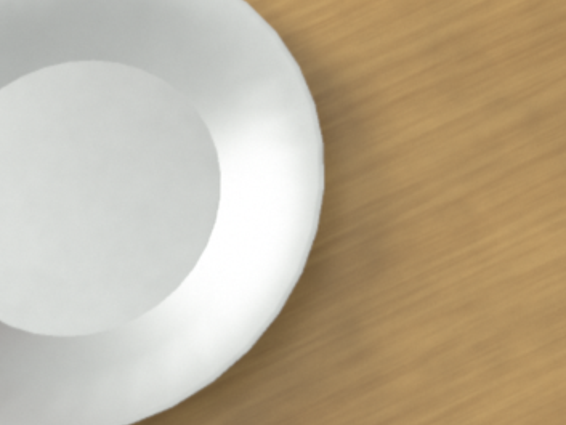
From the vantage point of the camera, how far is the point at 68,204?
878 mm

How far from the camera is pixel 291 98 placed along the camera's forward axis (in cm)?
86.1

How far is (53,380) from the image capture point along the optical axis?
2.757ft

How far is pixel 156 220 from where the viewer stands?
2.850ft

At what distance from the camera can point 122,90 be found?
35.21 inches

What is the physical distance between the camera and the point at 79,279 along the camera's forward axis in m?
0.864

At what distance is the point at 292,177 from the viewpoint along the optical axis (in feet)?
2.790

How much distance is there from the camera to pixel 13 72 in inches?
35.63
